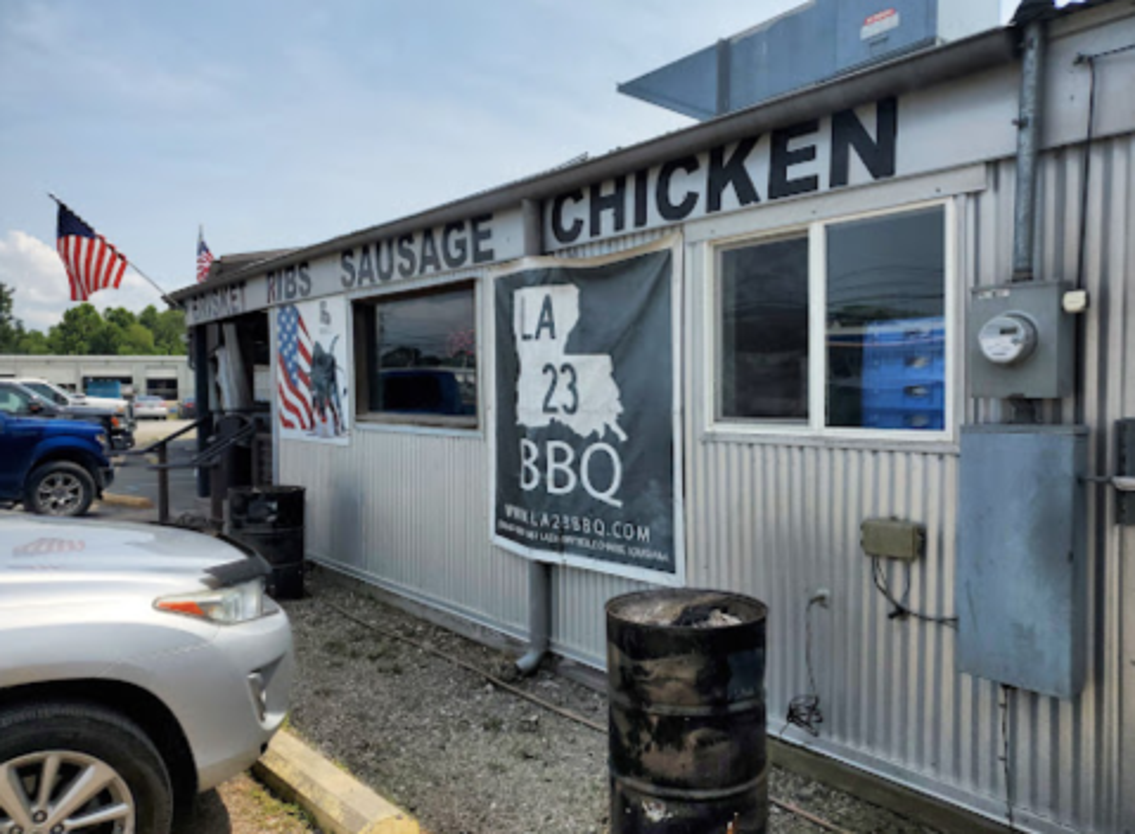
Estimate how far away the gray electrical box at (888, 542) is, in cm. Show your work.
Endpoints: (860, 534), (925, 543)
Physical size ≈ 28.4 cm
Size in pixels = √((925 - 860)² + (543 - 534)²) = 66 px
Focal length ≈ 840 px
Depth = focal length × physical size / size in pixels = 840 × 28.4 / 66 = 361.5 cm
